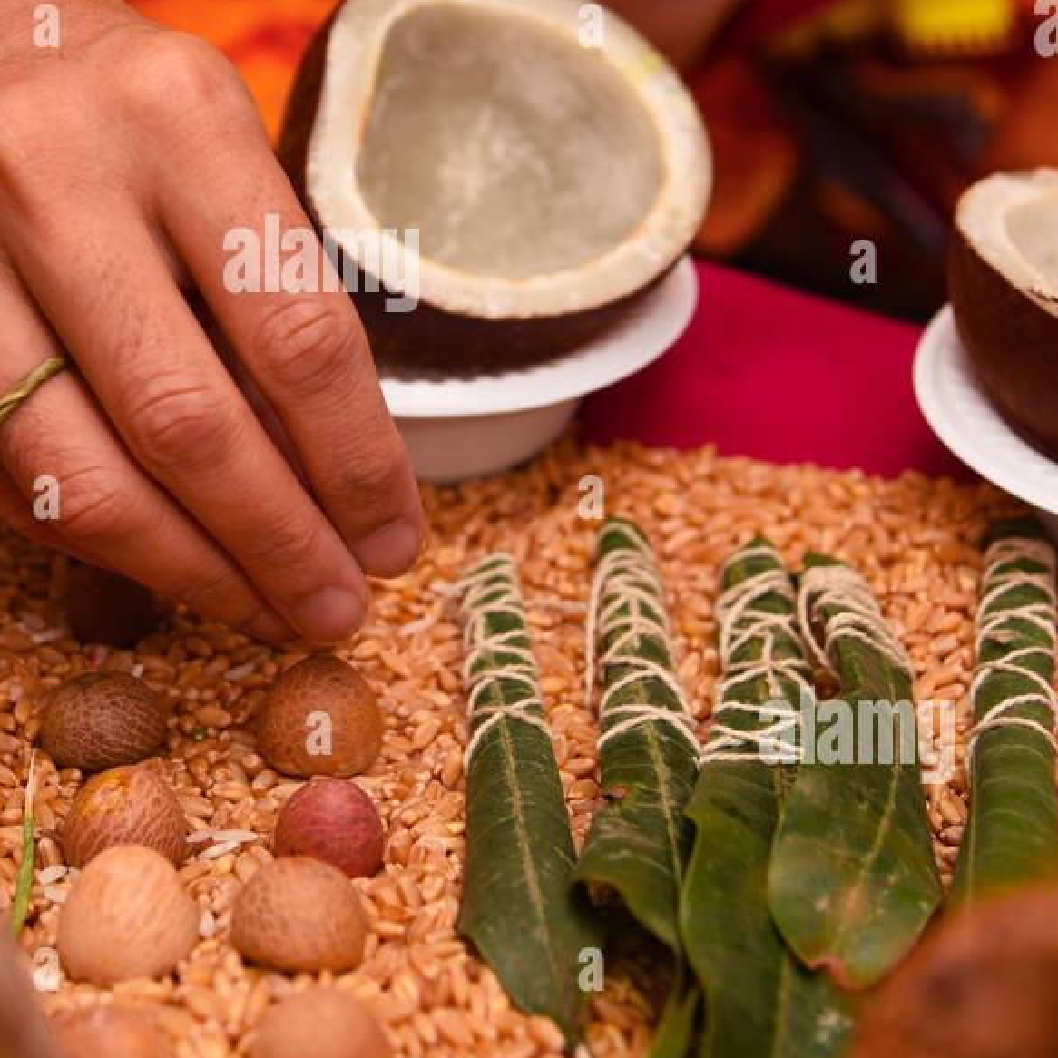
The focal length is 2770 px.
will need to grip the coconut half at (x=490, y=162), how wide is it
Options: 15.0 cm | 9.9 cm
9.9 cm
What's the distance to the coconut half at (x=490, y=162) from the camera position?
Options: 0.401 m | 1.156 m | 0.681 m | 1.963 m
0.681 m
